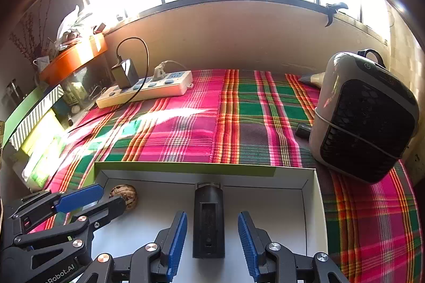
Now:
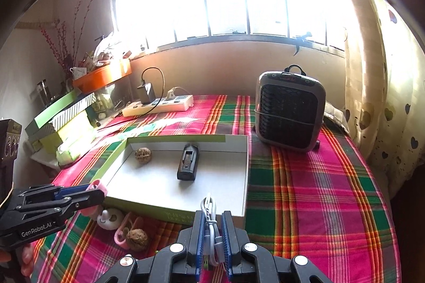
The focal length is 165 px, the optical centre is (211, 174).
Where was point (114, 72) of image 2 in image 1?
[84, 52]
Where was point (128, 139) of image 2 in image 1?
[96, 163]
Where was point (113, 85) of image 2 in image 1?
[85, 69]
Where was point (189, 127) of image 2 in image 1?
[194, 127]
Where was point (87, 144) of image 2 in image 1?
[56, 159]
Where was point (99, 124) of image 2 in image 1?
[71, 122]
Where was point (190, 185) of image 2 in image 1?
[219, 270]
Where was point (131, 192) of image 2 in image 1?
hidden
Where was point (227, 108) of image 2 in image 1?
[245, 91]
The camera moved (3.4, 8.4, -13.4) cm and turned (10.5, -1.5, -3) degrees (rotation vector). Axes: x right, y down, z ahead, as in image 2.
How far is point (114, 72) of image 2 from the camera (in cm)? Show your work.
Same point in image 1: (84, 52)
Lens distortion: too large to triangulate
Estimated depth ≈ 46.6 cm
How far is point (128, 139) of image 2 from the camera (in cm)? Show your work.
Same point in image 1: (96, 163)
Lens distortion: too large to triangulate
Estimated depth ≈ 30.5 cm
